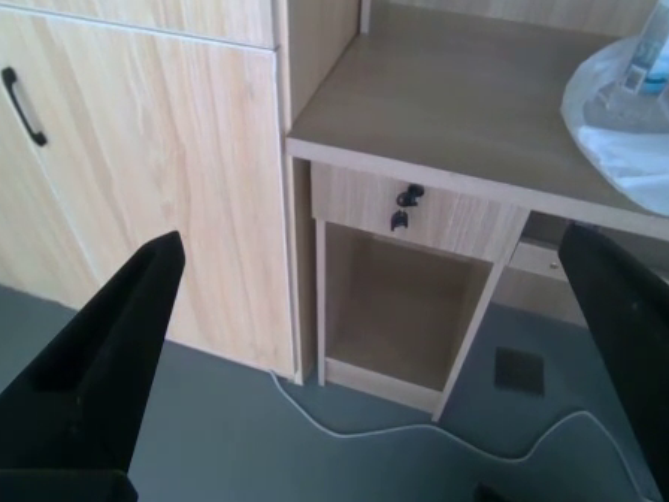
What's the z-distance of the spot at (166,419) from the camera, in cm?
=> 103.2cm.
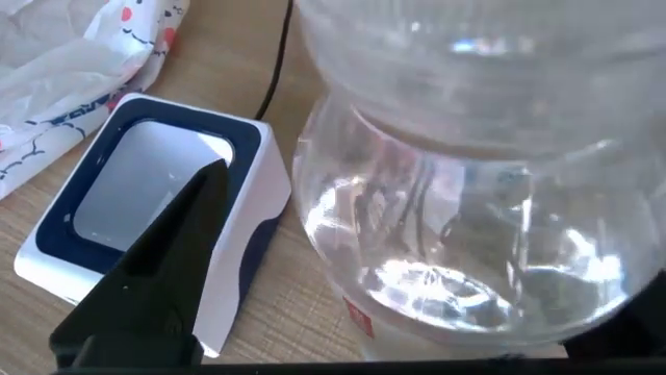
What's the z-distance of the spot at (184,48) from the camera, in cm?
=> 29.8cm.
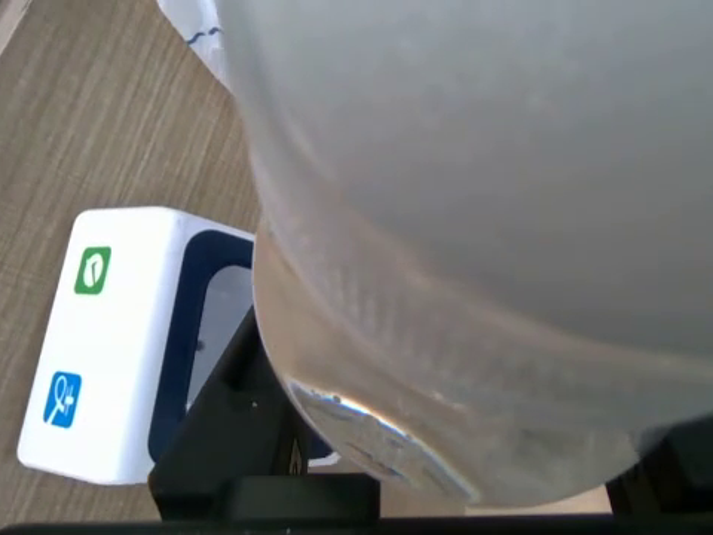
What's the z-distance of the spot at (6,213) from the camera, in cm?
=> 17.5cm.
